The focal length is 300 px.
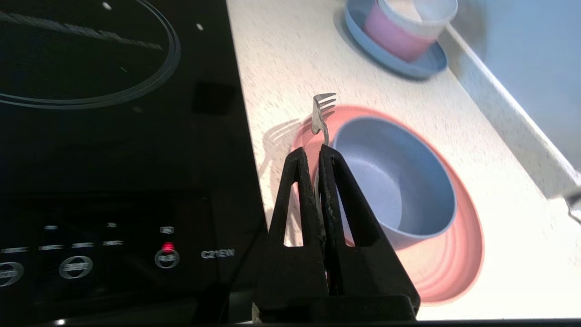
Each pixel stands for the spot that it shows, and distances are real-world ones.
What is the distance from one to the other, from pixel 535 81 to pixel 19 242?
1.938ft

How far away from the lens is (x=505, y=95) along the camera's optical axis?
44.4cm

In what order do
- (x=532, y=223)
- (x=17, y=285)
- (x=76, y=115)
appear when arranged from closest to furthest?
(x=17, y=285) → (x=76, y=115) → (x=532, y=223)

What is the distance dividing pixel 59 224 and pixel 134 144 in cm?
7.0

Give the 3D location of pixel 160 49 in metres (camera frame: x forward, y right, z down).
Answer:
(0.280, -0.124, -0.112)

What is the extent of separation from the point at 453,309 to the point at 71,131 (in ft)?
1.06

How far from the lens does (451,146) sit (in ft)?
1.25

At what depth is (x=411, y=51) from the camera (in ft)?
1.37

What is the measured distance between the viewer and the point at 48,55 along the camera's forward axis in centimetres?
23.2

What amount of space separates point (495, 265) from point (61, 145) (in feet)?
1.26

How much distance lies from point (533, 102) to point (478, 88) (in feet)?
0.25

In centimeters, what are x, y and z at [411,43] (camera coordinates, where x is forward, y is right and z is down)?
(40.8, 16.8, -17.1)

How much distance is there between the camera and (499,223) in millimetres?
329

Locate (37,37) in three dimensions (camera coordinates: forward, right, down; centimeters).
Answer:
(23.8, -20.5, -10.5)

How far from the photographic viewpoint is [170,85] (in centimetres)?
26.0

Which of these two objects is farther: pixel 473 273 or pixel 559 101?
pixel 559 101

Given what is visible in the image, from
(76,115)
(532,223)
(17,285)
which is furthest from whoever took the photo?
(532,223)

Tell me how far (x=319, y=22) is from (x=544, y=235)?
399 mm

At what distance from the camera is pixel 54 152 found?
7.55 inches

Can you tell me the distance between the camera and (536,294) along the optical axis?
28.7cm

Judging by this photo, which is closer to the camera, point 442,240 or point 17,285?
point 17,285

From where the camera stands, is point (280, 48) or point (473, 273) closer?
point (473, 273)

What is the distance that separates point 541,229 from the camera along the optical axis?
1.154 feet
